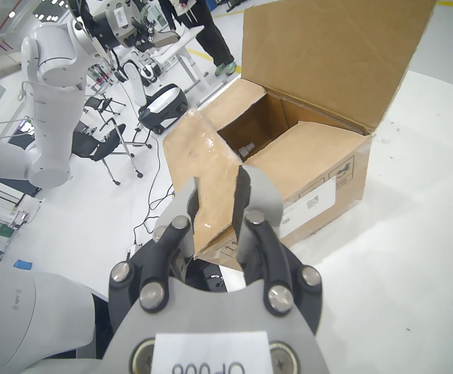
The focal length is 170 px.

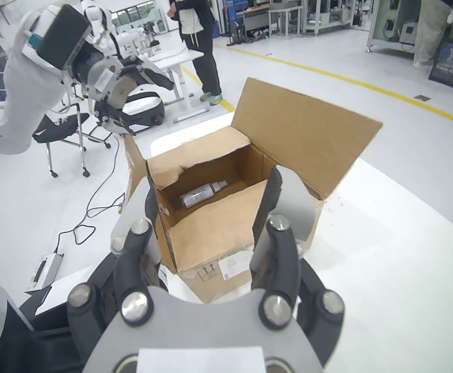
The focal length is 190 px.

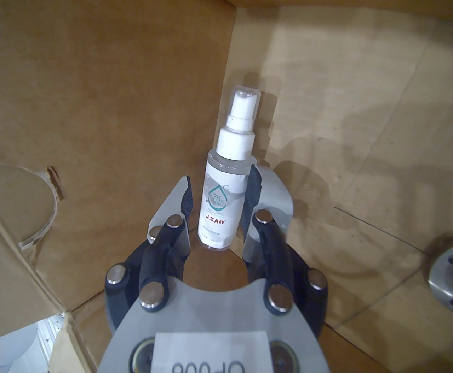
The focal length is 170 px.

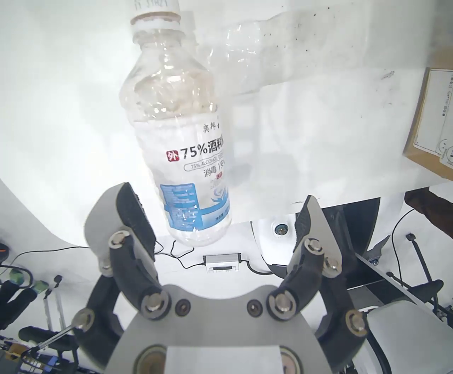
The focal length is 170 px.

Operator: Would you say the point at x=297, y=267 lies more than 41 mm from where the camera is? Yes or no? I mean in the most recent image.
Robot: yes
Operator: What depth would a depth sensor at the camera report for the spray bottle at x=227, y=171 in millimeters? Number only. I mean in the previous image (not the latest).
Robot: 119
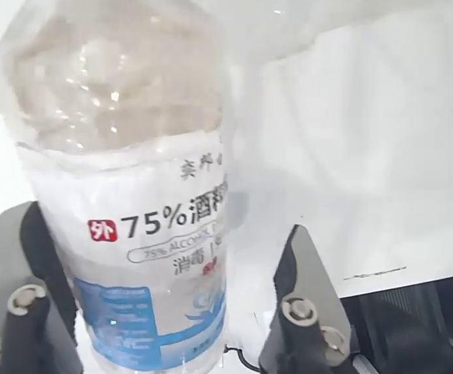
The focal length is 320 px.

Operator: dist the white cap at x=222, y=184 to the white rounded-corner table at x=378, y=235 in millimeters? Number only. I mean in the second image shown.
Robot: 372
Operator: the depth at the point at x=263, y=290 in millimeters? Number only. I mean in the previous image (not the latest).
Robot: 65
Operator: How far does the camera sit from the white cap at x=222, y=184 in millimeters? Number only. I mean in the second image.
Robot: 540
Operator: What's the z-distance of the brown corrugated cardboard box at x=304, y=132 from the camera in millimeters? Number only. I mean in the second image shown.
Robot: 310
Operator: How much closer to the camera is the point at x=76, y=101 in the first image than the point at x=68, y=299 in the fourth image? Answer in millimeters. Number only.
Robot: 1129
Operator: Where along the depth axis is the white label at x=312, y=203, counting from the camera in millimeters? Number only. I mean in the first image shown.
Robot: 206
